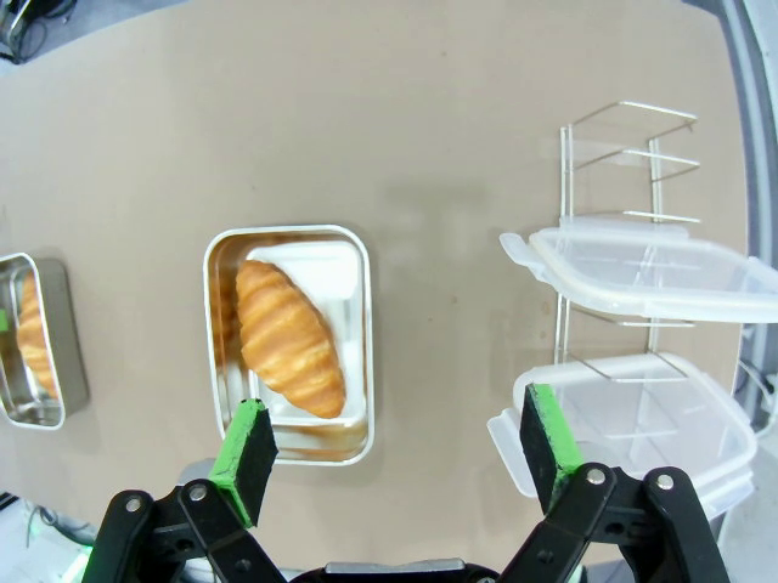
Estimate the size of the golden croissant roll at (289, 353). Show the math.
True size ~ 12.6 cm
Endpoints: (264, 263), (305, 410)
Size in pixels = sqrt((305 - 264)**2 + (410 - 263)**2) = 153 px
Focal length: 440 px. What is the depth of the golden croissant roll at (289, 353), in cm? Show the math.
Distance from the camera = focal length * true size / size in pixels = 440 * 12.6 / 153 = 36.2 cm
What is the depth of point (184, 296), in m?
0.38
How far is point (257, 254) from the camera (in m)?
0.36
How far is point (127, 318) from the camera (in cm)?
38.4
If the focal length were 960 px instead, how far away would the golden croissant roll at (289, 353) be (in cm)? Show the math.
Distance from the camera = focal length * true size / size in pixels = 960 * 12.6 / 153 = 79.1 cm
